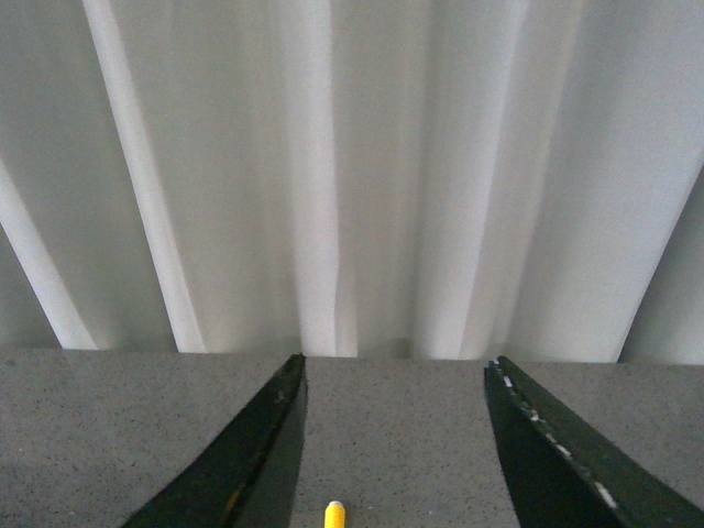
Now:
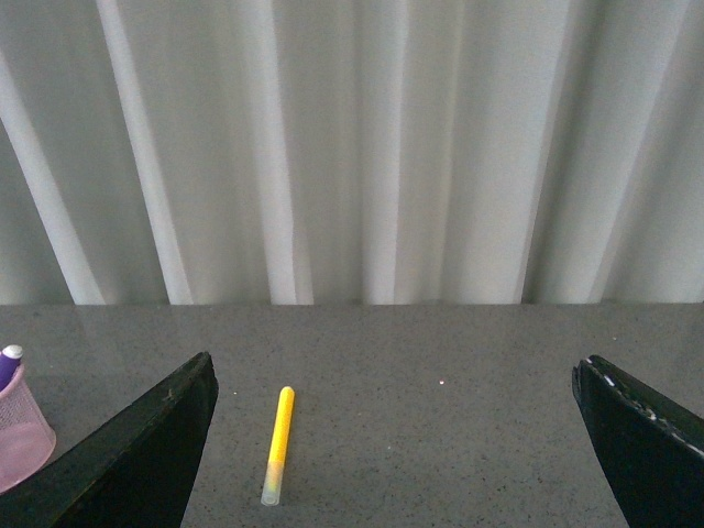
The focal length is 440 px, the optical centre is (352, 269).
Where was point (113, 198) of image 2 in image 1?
[104, 221]
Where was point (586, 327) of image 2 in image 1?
out of view
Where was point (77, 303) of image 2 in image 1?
[63, 346]
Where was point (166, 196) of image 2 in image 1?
[171, 226]
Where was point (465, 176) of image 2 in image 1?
[567, 203]
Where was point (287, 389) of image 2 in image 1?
[335, 506]
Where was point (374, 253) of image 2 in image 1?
[438, 298]
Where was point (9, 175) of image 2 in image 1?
out of view
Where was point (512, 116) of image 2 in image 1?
[653, 127]
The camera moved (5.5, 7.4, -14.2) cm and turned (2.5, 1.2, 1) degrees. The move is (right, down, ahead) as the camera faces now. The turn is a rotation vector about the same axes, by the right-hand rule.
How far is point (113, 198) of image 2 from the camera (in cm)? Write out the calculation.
Match in image 1: (104, 221)
Lens distortion: small
Without the rotation = (104, 221) rotated by (-2.5, -1.2, -1) degrees = (92, 244)
Parallax in y = 244 − 198 = 46 px
Pixels from centre = 244 − 269 = -25 px
Depth = (focal length × move down − pixels from centre × move ahead) / parallax = (440 × 7.4 − (-25) × (-14.2)) / 46 = (3256 − 355) / 46 = 2901 / 46 = 63.1 cm
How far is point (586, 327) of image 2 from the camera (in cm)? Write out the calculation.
Match in image 1: out of view, so can't triangulate
Estimated depth ≈ 59.3 cm
